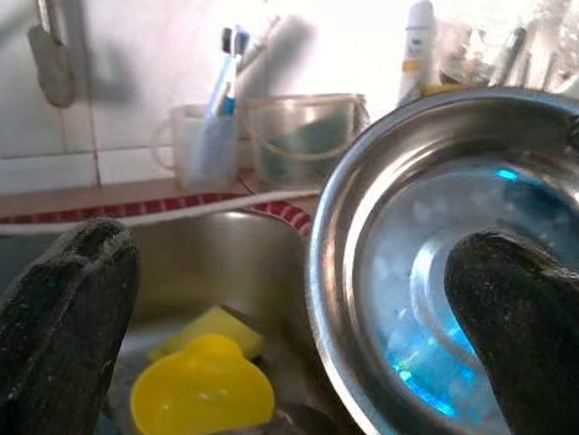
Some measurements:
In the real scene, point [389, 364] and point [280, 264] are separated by 12 inches, point to point.
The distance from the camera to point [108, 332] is 3 inches.
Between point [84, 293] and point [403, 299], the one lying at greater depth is point [403, 299].
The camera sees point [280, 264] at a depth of 19 inches.
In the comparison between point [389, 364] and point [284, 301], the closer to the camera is point [389, 364].
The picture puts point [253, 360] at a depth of 19 inches.
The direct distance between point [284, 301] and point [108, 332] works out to 16 inches.
